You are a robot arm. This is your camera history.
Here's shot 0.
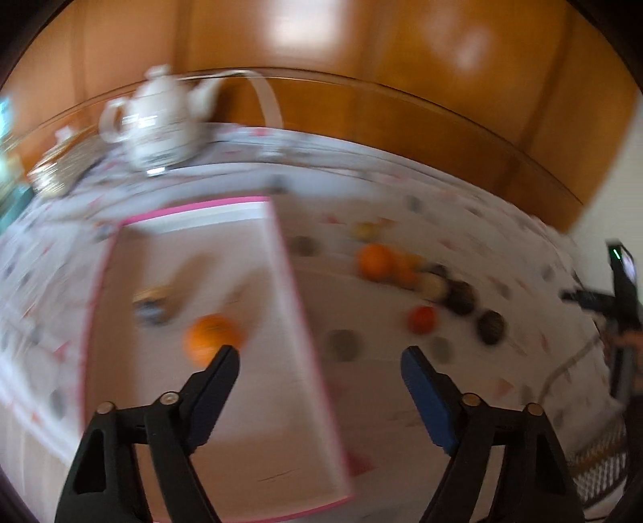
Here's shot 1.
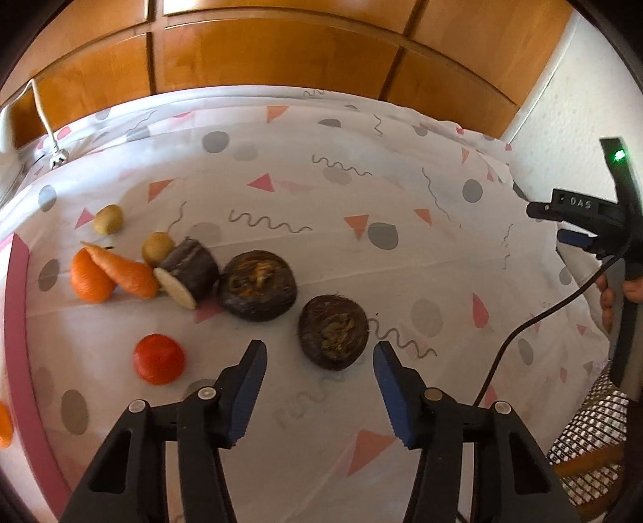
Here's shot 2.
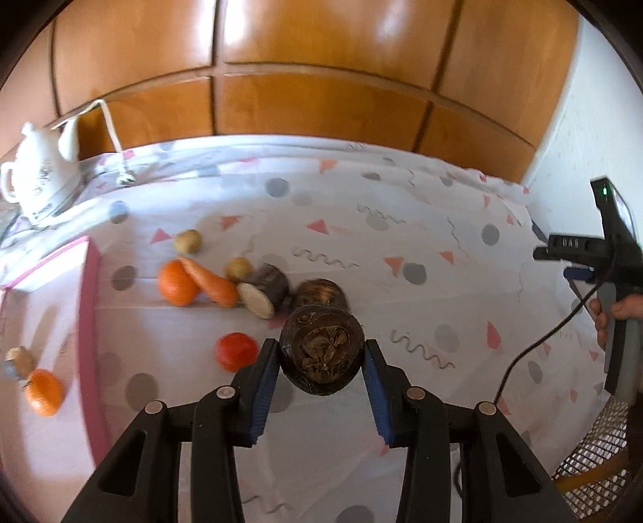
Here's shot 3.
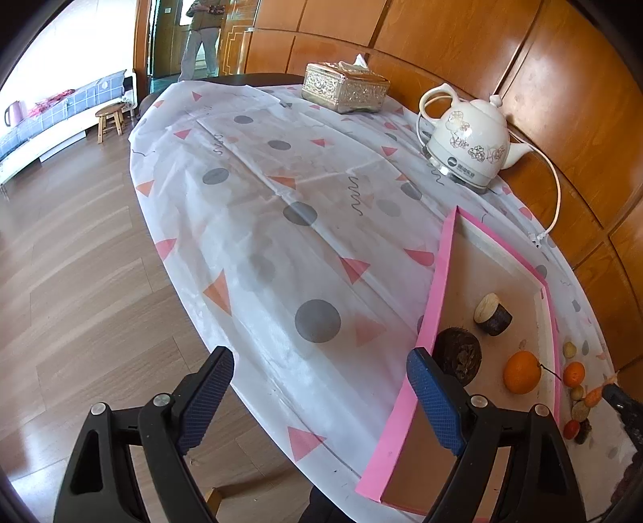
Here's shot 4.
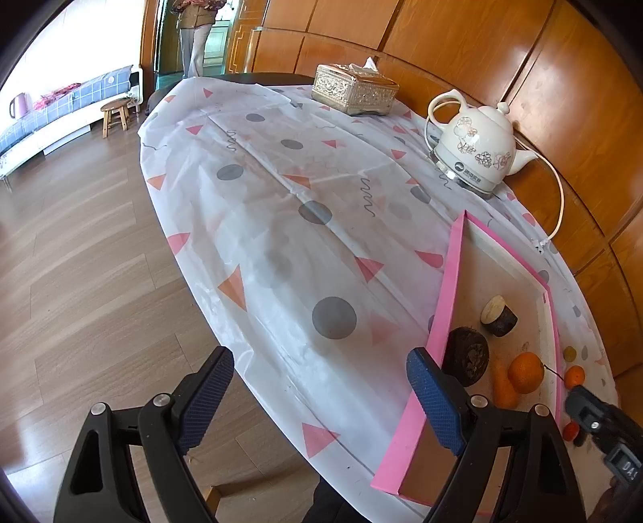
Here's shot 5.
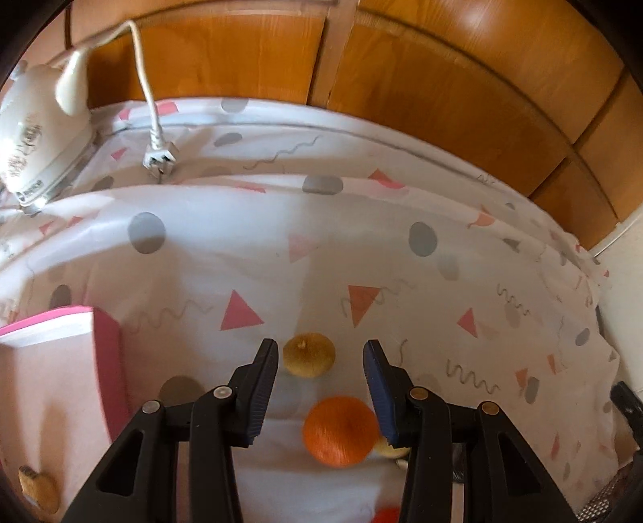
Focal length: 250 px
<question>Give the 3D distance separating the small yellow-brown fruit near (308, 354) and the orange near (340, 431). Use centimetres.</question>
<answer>4.4 cm.</answer>
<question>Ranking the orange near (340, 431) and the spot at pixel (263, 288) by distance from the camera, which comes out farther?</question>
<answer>The spot at pixel (263, 288).</answer>
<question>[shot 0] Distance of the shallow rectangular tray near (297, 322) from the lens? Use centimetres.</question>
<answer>18.7 cm.</answer>
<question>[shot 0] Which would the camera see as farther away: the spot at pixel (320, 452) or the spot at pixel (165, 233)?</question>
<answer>The spot at pixel (165, 233).</answer>
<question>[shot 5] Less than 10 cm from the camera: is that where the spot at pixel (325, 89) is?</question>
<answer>No.</answer>
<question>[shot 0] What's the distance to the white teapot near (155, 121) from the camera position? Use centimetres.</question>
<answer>26.3 cm.</answer>
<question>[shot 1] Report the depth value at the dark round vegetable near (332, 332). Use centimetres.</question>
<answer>13.4 cm.</answer>
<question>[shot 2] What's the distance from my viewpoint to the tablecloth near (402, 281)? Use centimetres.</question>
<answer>24.7 cm.</answer>
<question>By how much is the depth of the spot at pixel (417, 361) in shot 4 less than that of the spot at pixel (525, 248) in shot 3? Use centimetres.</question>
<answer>18.9 cm.</answer>
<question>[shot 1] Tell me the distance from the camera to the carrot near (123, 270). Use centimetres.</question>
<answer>11.4 cm.</answer>
